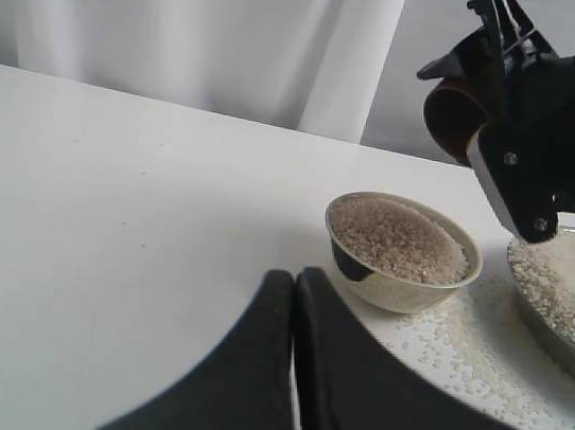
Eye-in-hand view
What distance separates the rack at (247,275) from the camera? I can't tell, because I don't see any rack.
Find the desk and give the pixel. (112,192)
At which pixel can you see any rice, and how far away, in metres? (398,242), 0.434 m
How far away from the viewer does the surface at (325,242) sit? 0.482 m
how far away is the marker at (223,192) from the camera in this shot I don't see a marker.
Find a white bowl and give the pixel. (387,291)
